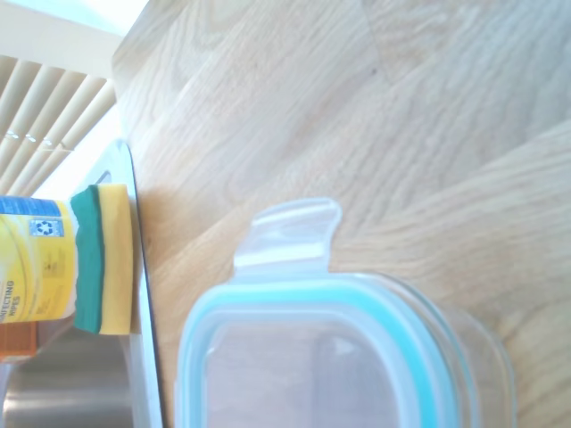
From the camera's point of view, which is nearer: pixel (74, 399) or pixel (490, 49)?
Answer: pixel (490, 49)
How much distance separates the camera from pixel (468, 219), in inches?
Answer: 7.8
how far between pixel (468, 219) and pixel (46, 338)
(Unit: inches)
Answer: 18.5
